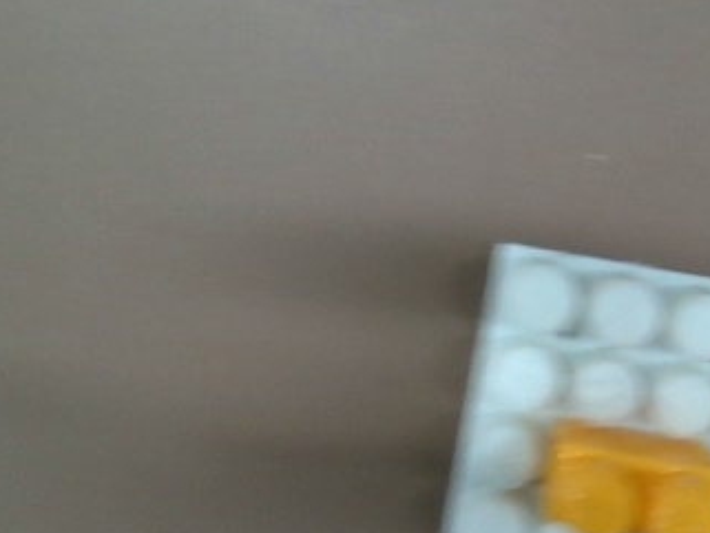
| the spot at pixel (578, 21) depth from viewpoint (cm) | 31.2 |
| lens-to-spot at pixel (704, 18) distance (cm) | 30.8 |
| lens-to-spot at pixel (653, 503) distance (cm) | 28.9 |
